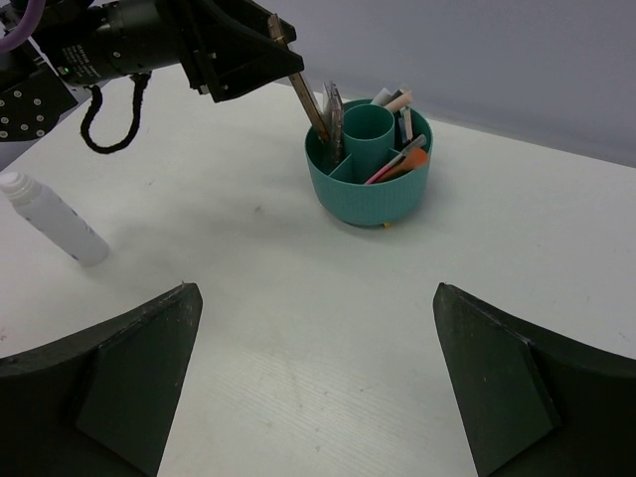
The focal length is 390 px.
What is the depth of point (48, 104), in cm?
30.9
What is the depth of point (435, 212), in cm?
50.1
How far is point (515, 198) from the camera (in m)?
0.50
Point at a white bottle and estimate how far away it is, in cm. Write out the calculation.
Position in the image: (52, 221)
Opposite edges: (40, 232), (64, 202)
Span in the image = sqrt((64 - 40)**2 + (232 - 202)**2) = 38 px
True span ~ 4.5 cm
Depth = focal length * true span / span in the image = 390 * 4.5 / 38 = 46.2 cm
